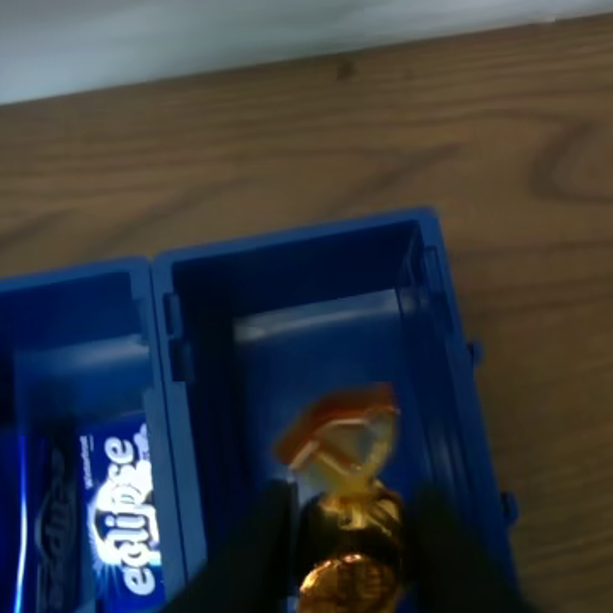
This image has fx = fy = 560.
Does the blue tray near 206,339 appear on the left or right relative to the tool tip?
Left, as far as I can tell.

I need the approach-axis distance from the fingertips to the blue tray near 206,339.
10.6 centimeters from the fingertips.

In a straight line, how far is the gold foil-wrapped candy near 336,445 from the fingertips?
Estimated at 1.7 centimeters.

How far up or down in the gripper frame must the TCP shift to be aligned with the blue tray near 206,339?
Shift 3.5 centimeters down.

